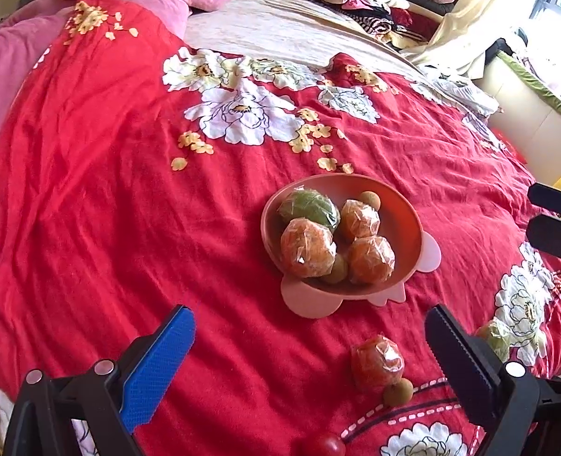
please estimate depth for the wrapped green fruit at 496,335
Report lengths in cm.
Around 19.4 cm
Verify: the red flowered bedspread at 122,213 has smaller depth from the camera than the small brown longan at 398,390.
Nope
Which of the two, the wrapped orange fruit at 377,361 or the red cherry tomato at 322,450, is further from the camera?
The wrapped orange fruit
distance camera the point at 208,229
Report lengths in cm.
Around 23.2 cm
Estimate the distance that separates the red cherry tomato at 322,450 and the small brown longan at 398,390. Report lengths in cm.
Around 7.2 cm
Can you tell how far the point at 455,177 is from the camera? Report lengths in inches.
Around 13.8 in
